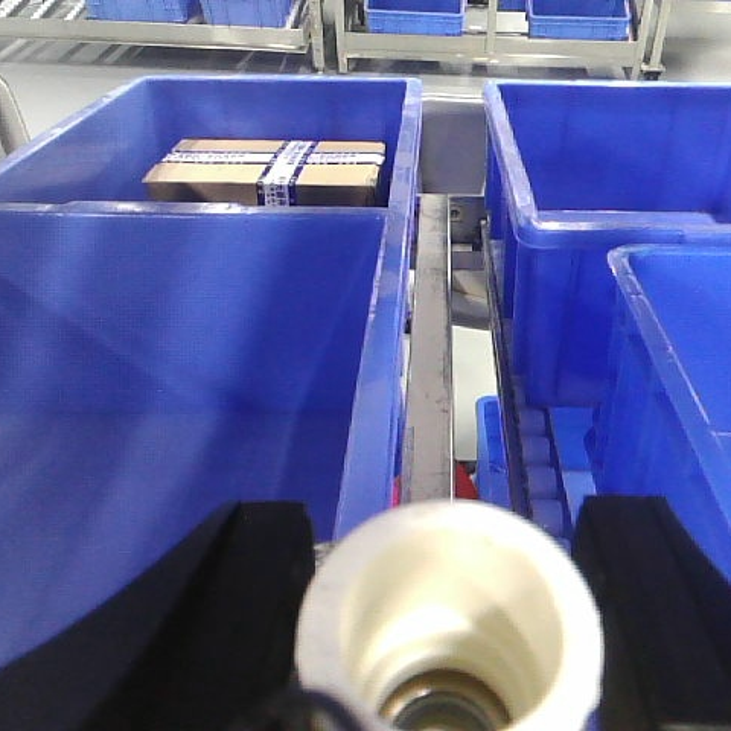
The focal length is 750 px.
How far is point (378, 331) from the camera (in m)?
0.388
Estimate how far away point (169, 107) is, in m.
0.861
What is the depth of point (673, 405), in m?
0.359
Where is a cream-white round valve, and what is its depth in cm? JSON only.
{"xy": [450, 617], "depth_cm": 10.2}
